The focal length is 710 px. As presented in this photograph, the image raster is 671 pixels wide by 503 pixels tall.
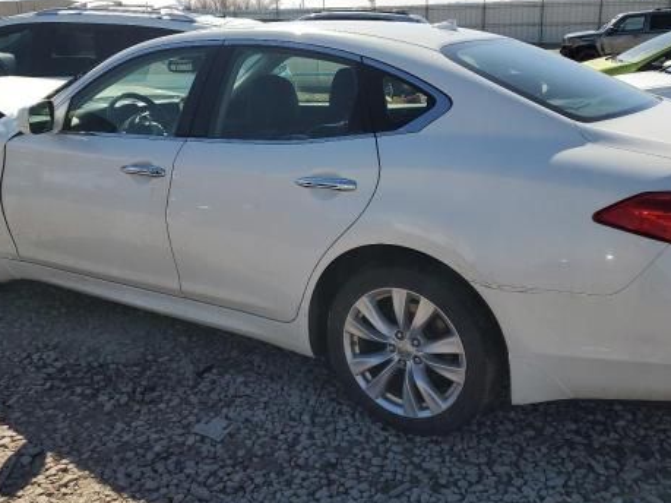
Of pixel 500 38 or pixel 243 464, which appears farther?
pixel 500 38

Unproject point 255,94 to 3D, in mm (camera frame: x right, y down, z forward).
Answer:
(-377, -737, 3307)

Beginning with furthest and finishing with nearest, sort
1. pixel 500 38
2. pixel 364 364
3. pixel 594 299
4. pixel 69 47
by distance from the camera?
1. pixel 69 47
2. pixel 500 38
3. pixel 364 364
4. pixel 594 299

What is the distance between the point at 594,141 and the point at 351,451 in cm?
154

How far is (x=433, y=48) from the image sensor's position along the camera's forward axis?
9.88 ft

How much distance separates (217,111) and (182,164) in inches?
11.8

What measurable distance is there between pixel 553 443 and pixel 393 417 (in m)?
0.66

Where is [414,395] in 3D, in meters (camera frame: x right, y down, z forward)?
(0.33, 0.60, 2.98)

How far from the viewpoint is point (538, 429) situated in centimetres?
305

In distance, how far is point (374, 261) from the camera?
9.47 ft

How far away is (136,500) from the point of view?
2.64 m

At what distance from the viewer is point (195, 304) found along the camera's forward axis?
3.45 metres

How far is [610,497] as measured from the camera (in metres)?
2.60

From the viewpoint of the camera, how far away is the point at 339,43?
3.06 metres

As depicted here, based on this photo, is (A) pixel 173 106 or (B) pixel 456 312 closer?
(B) pixel 456 312

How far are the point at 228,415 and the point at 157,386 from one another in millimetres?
458

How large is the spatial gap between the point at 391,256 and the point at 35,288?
9.30 ft

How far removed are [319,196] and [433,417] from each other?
40.1 inches

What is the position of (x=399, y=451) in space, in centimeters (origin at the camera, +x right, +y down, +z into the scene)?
(26, 81, 292)

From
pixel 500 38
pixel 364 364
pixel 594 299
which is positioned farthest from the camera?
pixel 500 38

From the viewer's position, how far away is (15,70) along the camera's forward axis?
6.61m

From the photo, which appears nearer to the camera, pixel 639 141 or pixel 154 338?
pixel 639 141

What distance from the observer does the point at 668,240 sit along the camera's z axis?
234 centimetres
